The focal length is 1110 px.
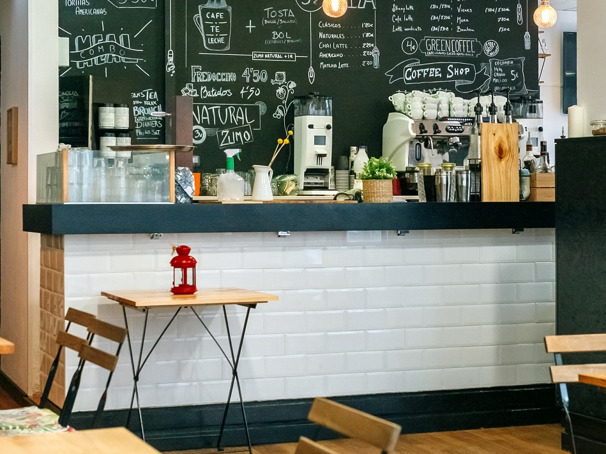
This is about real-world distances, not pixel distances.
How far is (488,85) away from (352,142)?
1.22 m

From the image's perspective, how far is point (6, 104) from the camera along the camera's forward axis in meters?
7.85

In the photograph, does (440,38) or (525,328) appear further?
(440,38)

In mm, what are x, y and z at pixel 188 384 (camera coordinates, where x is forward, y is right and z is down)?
(5670, -573, 790)

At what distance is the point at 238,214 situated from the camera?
572 cm

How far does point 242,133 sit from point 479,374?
2.67 meters

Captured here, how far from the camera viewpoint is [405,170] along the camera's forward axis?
788 centimetres

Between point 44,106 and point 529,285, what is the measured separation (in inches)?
128

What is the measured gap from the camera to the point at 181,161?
7113 millimetres

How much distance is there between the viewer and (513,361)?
623 centimetres

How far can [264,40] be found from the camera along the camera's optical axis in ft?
26.1

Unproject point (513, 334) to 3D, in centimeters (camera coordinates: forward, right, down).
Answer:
(622, 119, 61)

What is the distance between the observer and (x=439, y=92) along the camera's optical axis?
8.01 meters

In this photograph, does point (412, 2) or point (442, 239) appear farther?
point (412, 2)

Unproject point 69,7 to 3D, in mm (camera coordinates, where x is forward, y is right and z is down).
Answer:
(7511, -1561, -1477)

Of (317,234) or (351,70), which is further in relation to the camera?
(351,70)

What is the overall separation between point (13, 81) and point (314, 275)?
290 centimetres

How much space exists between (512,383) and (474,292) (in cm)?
57

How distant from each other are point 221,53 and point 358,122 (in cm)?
113

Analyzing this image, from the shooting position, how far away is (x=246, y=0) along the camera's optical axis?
7898 mm

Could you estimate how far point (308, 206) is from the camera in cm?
583
